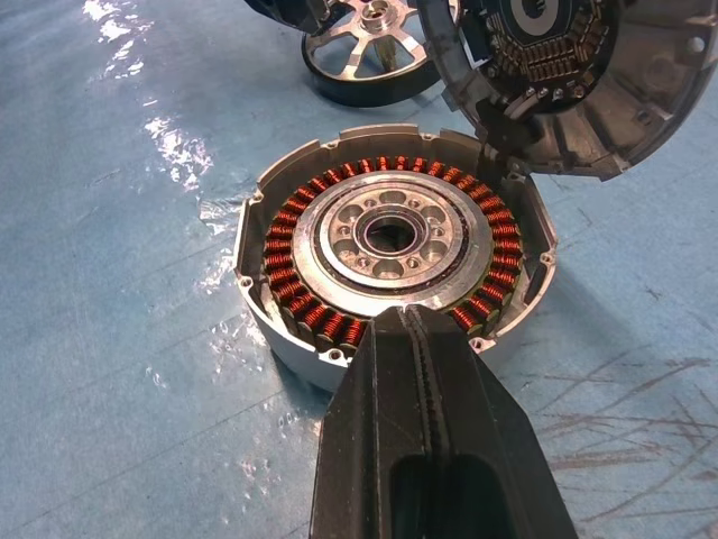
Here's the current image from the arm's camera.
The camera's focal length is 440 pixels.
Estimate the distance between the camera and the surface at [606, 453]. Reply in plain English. Roughly 12.1 centimeters.
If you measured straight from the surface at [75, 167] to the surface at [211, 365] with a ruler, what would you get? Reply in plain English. I'd say 13.5 centimeters.
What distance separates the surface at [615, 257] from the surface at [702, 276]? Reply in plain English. It's about 2.9 centimeters.
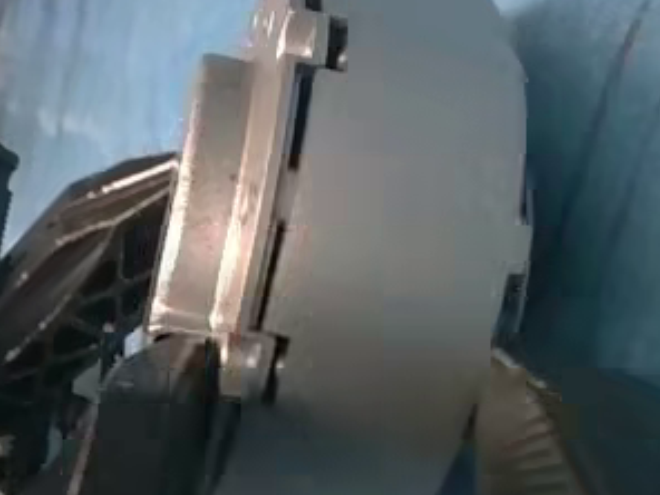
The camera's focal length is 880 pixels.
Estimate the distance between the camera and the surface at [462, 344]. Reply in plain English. Roughly 9.3 centimeters.
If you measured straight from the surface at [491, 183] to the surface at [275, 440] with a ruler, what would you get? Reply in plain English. I'd say 3.5 centimeters.
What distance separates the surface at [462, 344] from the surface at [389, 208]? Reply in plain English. It's about 1.6 centimeters.
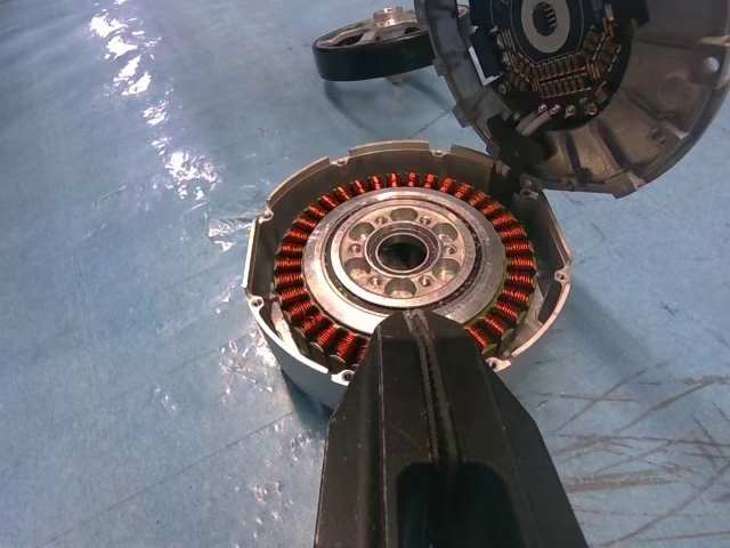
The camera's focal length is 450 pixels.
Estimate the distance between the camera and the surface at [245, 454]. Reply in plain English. Roughly 13.1 centimeters.
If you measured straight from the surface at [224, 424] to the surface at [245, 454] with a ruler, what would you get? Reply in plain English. I'd say 1.2 centimeters.
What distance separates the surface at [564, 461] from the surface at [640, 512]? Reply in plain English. It's about 2.0 centimeters.
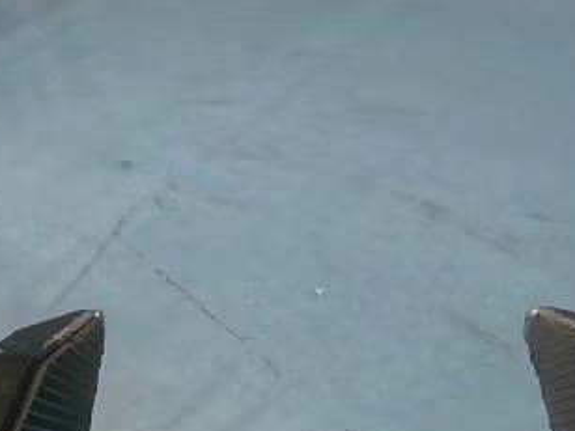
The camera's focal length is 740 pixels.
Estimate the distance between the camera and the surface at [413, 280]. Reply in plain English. Roughly 25.7 centimeters.
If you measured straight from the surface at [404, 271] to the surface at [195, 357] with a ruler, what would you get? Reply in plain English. I'd say 7.9 centimeters.
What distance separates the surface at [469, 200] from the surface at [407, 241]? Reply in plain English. It's about 3.1 centimeters.
